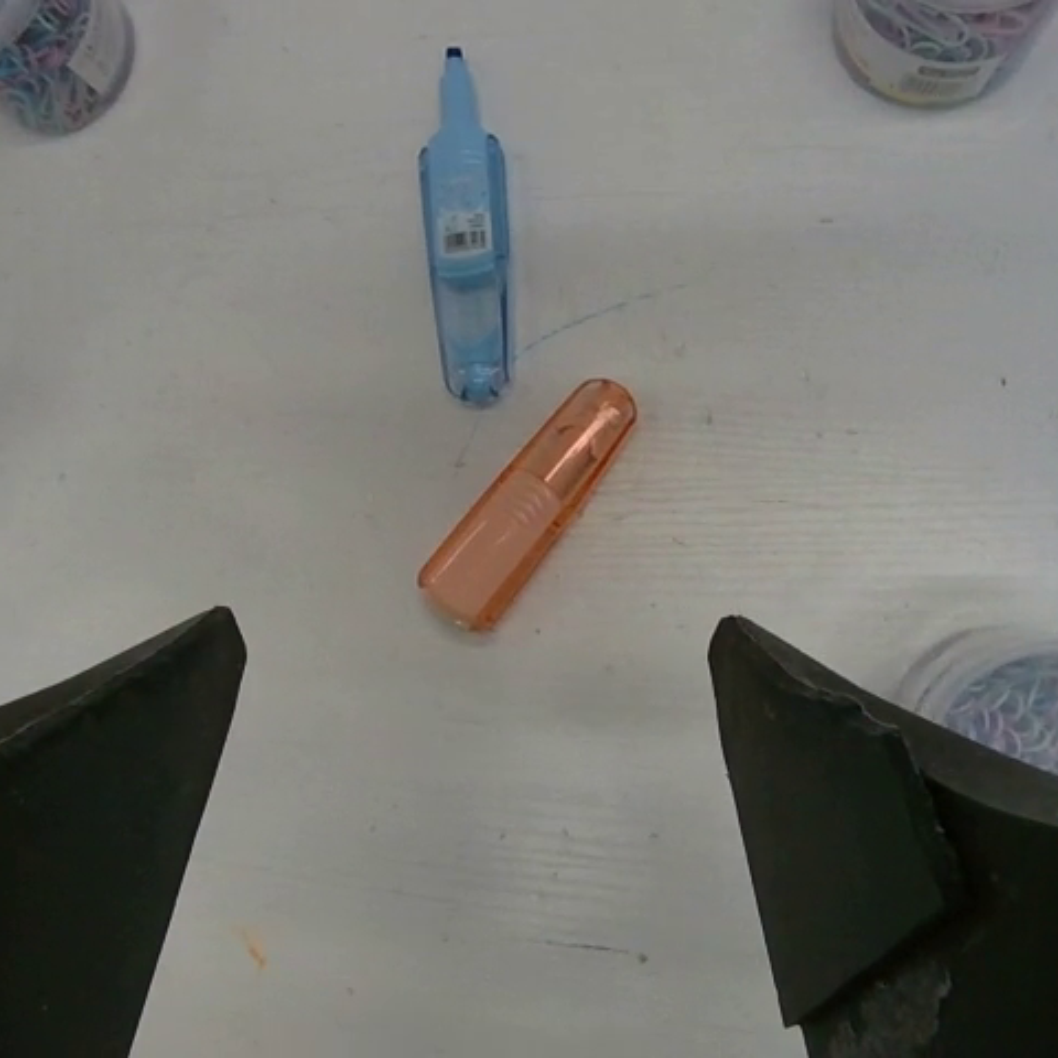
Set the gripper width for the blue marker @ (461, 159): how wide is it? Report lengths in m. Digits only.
0.025
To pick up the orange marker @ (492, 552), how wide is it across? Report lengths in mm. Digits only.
25
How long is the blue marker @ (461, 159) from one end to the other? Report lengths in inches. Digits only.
4.6
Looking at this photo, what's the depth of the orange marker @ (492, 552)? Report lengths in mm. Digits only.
253
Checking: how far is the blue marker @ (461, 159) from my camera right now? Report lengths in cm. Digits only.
26.6
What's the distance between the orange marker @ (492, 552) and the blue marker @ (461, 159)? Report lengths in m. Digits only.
0.122
